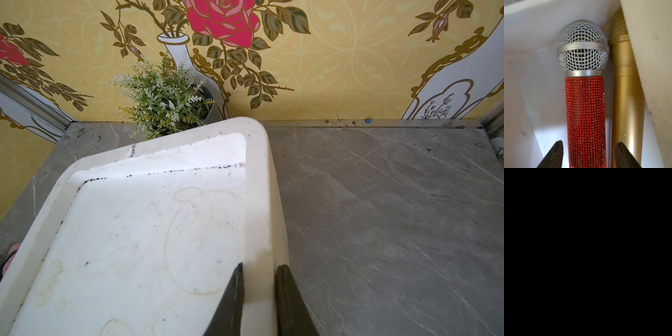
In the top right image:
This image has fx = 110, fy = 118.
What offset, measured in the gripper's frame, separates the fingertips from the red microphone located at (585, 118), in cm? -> Left by 0.1 centimeters / up by 2.4 centimeters / forward by 0.8 centimeters.
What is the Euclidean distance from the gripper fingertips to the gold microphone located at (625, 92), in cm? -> 5.8 centimeters.
